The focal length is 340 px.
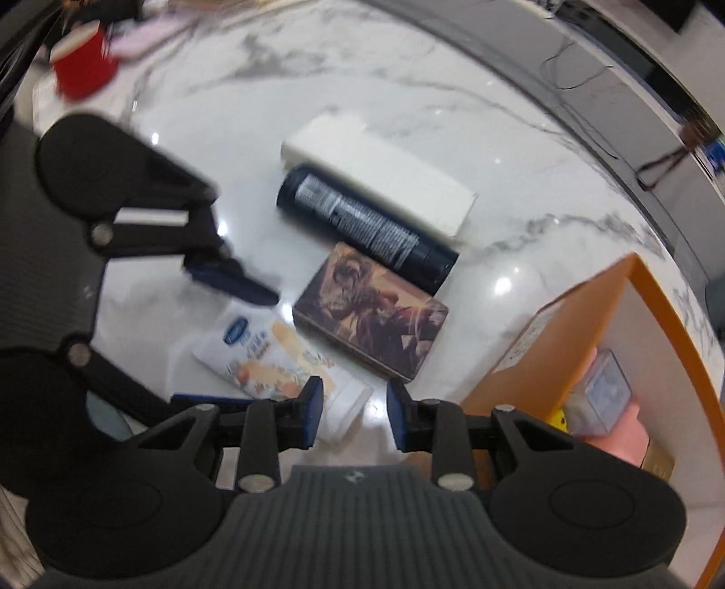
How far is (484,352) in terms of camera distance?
24.3 cm

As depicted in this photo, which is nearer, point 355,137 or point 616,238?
point 355,137

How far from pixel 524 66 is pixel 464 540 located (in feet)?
5.904

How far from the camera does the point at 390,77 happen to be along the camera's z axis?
1.141ft

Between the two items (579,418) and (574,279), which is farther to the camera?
(574,279)

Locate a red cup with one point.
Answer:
(84, 63)

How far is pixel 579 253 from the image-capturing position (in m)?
0.292

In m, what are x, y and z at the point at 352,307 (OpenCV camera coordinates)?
(-0.003, 0.001, 0.214)

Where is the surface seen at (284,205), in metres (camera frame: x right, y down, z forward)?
(-0.054, -0.075, 0.241)

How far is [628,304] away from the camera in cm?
16.9

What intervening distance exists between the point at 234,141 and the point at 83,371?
0.278m

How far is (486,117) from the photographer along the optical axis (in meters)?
0.345

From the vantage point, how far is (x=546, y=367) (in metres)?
0.147

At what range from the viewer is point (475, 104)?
35.2 cm

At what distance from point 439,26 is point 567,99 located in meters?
0.726

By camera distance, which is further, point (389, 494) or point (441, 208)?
point (441, 208)

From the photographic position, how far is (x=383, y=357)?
0.206m

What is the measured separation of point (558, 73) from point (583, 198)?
1.343m
